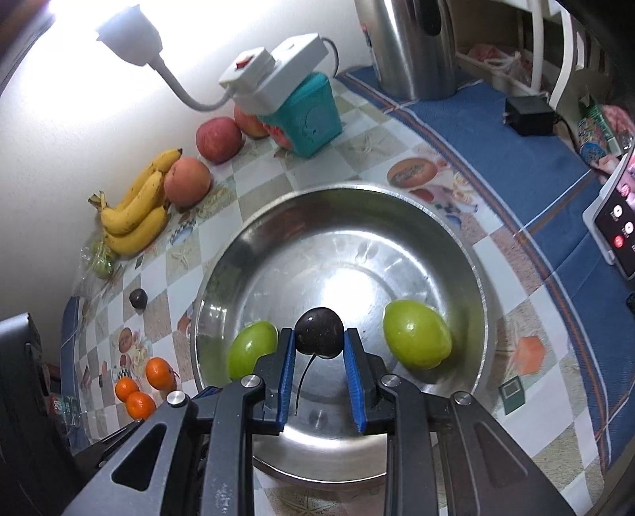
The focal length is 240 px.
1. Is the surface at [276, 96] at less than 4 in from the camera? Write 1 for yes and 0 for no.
0
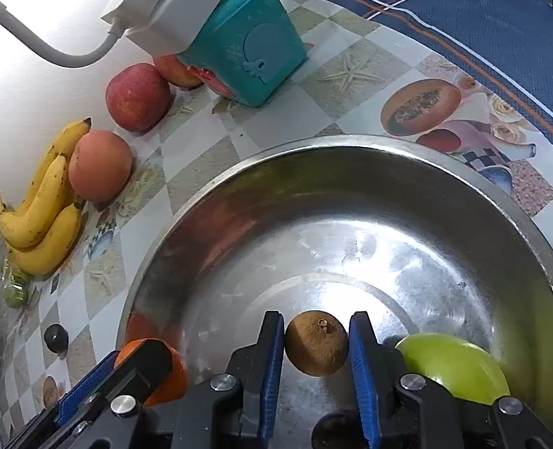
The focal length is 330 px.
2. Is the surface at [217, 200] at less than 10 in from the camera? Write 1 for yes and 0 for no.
1
